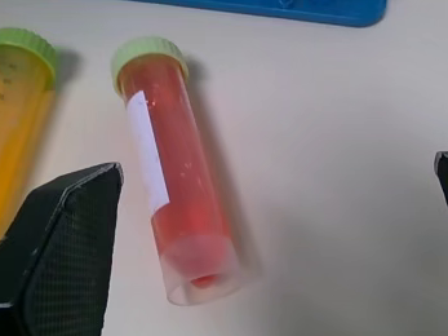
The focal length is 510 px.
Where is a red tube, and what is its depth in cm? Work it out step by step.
Location: (178, 175)
Endpoints: (144, 178), (208, 160)
Apparent span = √((208 - 144)² + (178 - 160)²) = 66 px
Real span ≈ 2.7 cm
Distance = focal length × real span / apparent span = 510 × 2.7 / 66 = 20.9 cm
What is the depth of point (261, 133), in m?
0.24
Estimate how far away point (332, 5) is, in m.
0.28
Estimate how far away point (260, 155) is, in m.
0.23
